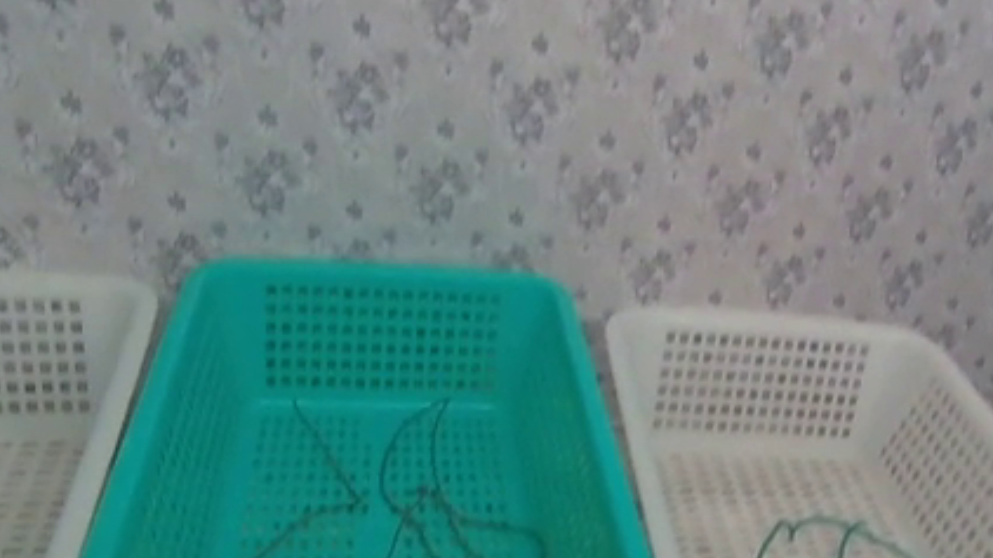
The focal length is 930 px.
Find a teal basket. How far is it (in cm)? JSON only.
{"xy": [368, 481], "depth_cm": 62.2}
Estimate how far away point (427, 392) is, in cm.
70.0
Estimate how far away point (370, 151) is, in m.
0.632
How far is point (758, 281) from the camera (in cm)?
76.8
